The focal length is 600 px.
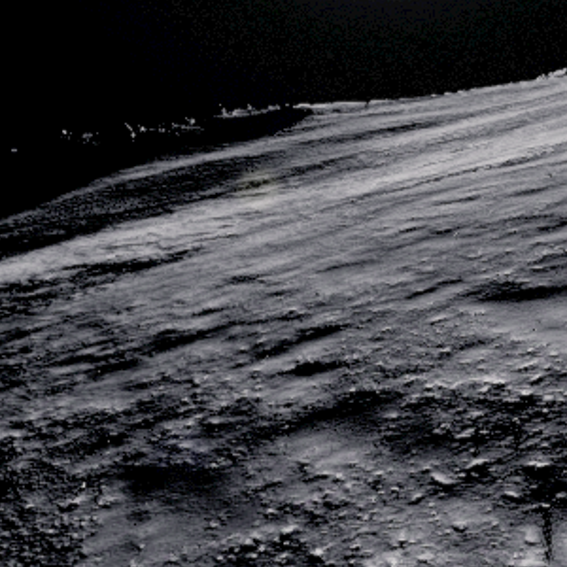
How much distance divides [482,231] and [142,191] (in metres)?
40.4

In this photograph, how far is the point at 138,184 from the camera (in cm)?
5019

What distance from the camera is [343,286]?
358 inches

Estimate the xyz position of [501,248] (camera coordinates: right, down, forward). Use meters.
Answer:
(2.88, -0.45, 8.49)

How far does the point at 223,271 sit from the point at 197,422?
7.63 metres

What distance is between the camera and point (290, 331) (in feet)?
25.8

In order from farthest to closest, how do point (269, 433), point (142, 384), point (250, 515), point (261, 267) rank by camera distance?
point (261, 267) > point (142, 384) > point (269, 433) > point (250, 515)

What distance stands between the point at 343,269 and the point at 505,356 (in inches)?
195

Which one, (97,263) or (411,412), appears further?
(97,263)

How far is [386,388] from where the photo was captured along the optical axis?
548 centimetres

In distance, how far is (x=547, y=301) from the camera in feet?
20.5

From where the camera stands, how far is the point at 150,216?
3612cm

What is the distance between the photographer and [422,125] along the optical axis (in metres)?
51.0

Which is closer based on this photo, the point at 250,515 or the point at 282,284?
the point at 250,515

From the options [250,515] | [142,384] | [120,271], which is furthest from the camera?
[120,271]

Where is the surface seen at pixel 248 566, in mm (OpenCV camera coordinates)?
(-238, 1828, 3830)

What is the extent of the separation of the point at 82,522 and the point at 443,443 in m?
3.04

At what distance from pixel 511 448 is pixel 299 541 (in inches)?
60.1

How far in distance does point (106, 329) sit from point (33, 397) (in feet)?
9.34

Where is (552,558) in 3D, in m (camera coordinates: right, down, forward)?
(1.35, 1.40, 3.17)

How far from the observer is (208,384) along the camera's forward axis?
7.00 m

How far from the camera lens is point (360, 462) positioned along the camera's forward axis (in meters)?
4.53

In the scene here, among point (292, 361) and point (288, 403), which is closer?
point (288, 403)
